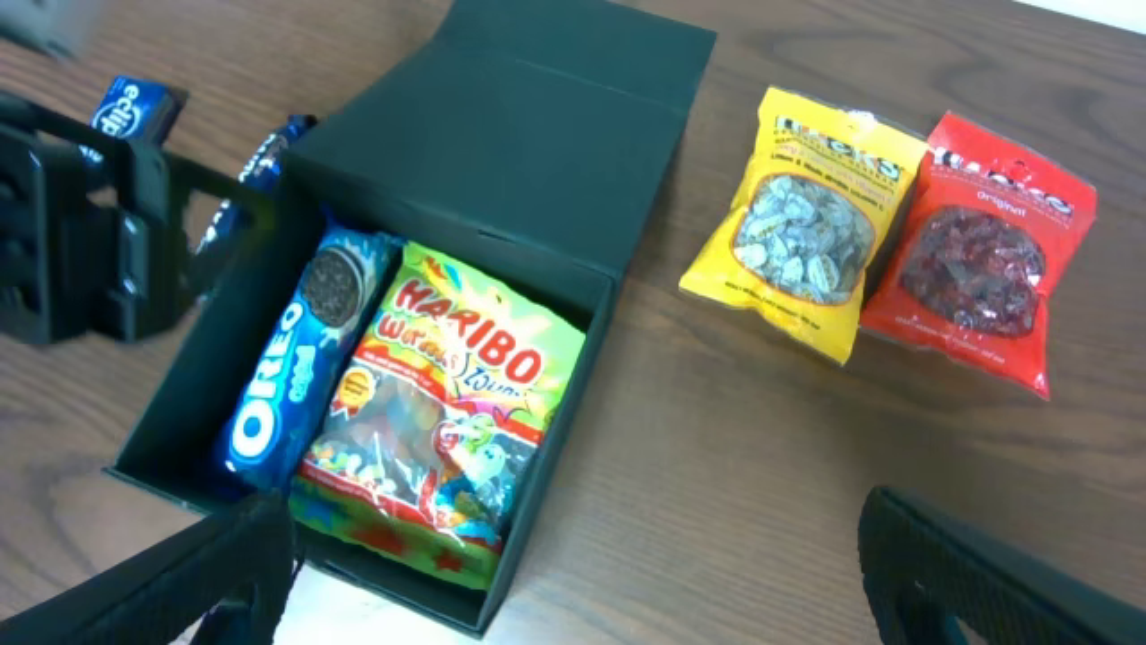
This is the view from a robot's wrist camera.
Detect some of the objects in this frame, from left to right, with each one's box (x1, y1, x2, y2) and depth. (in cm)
1. black cardboard box: [109, 0, 714, 634]; 36.5 cm
2. blue Oreo cookie package: [217, 224, 398, 489]; 31.8 cm
3. Haribo candy bag: [290, 242, 584, 589]; 32.7 cm
4. yellow candy bag: [680, 88, 926, 364]; 36.7 cm
5. red candy bag: [861, 113, 1098, 400]; 35.5 cm

